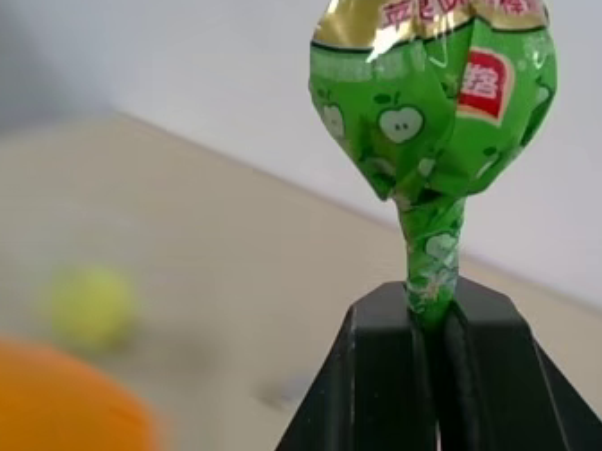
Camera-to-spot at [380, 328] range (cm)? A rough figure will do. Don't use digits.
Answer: eight centimetres
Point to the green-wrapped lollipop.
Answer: [432, 93]
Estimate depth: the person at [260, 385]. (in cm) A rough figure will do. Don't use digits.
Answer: no person in this image
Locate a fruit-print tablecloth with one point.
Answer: not in view
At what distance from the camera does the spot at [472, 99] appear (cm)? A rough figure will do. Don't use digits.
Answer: eight centimetres
